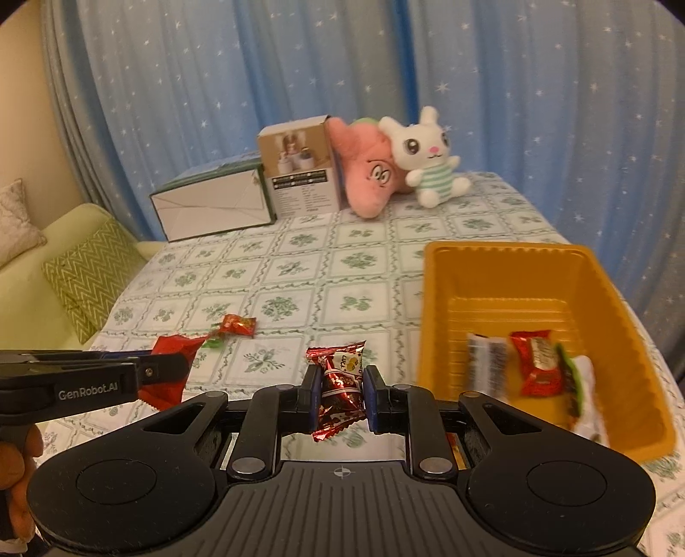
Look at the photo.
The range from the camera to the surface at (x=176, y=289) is 0.505 m.
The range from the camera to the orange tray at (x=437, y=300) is 0.304 m.
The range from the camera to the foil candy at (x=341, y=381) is 0.134 m.
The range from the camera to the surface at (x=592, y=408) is 0.202 m.
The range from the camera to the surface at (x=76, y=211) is 1.060 m.
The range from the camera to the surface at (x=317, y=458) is 0.254 m.
